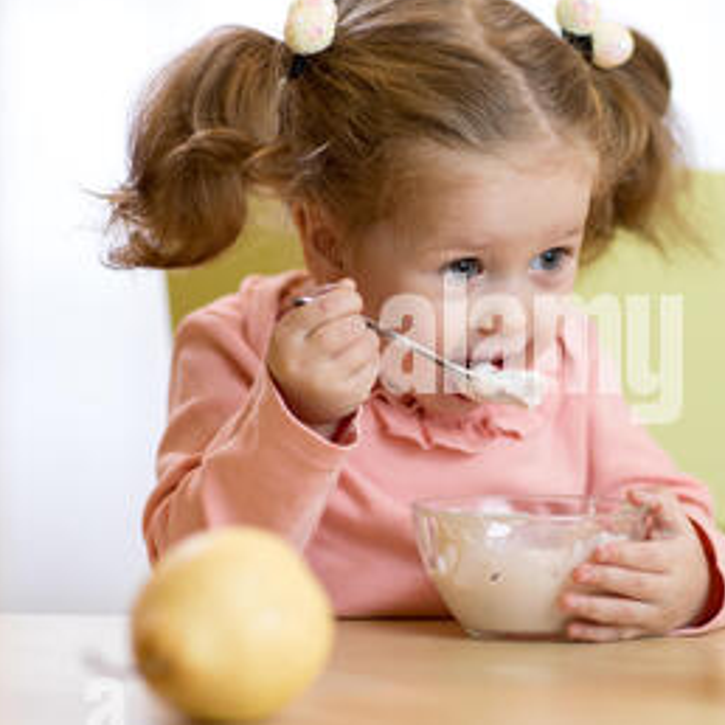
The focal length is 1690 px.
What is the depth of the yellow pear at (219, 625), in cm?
68.8
